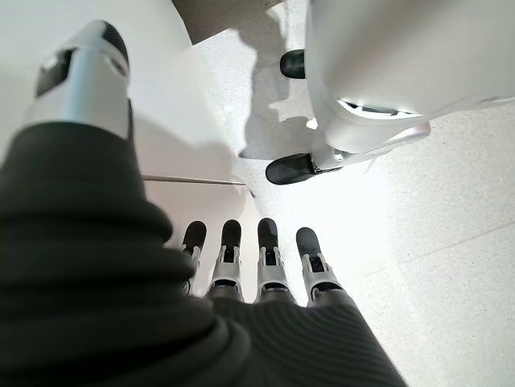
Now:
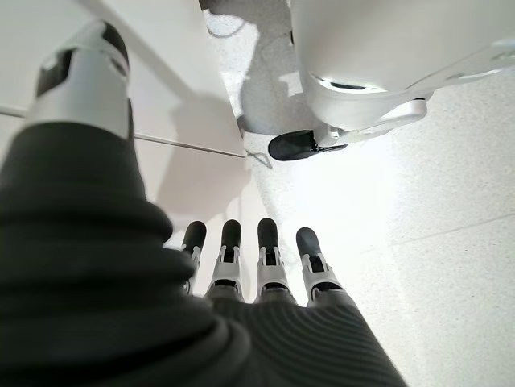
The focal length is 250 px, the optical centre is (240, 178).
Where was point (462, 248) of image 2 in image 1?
[468, 261]
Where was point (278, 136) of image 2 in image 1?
[275, 160]
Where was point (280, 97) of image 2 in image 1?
[273, 123]
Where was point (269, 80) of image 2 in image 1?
[261, 107]
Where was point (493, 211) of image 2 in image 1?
[493, 221]
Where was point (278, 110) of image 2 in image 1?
[272, 136]
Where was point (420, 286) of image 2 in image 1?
[432, 305]
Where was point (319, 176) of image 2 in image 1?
[319, 197]
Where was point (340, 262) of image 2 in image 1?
[350, 286]
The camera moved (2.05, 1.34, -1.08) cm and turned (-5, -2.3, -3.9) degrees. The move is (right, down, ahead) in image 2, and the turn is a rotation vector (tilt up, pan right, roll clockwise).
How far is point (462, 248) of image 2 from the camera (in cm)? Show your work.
In image 1: (468, 261)
Lens distortion: too large to triangulate
Estimated depth ~ 59.8 cm
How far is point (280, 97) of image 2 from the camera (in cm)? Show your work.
In image 1: (273, 123)
Lens distortion: small
Without the rotation = (273, 123) rotated by (5, 2.3, 3.9) degrees = (289, 102)
Shift in x = 289 - 280 = 9 px, too small to triangulate
Estimated depth ~ 62.6 cm
